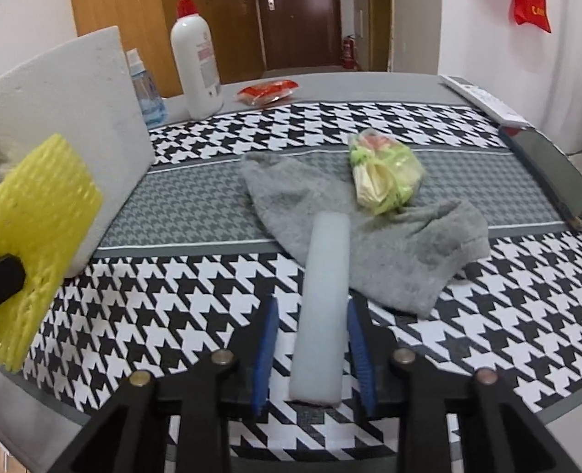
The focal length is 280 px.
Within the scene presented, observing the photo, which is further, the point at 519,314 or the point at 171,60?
the point at 171,60

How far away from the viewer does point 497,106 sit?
0.268 metres

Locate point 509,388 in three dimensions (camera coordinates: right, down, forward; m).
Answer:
(0.060, 0.044, 0.052)

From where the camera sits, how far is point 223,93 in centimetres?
41.3

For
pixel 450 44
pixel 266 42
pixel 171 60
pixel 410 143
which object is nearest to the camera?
pixel 410 143

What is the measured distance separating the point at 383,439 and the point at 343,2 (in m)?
3.935

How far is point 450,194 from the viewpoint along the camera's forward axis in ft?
0.614

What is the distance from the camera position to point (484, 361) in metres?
0.103

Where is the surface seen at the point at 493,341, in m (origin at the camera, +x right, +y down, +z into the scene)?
(0.102, 0.055, 0.109)

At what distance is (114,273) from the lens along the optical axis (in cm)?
17.5

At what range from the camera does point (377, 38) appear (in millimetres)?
2034

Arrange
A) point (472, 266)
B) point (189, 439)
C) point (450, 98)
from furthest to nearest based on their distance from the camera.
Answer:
point (450, 98) > point (472, 266) > point (189, 439)

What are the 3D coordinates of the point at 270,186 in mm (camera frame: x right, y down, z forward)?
(-13, -32, 181)

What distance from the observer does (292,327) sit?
0.444 feet

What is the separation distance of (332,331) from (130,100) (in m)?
0.269

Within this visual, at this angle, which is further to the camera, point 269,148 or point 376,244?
point 269,148

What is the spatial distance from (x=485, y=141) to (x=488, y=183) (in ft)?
0.287

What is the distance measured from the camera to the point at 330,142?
0.255m

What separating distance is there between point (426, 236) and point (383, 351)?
84 mm

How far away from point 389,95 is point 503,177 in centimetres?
20.9

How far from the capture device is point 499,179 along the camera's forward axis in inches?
7.61

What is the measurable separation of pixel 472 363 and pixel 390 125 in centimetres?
24.8

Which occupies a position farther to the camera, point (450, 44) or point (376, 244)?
point (450, 44)
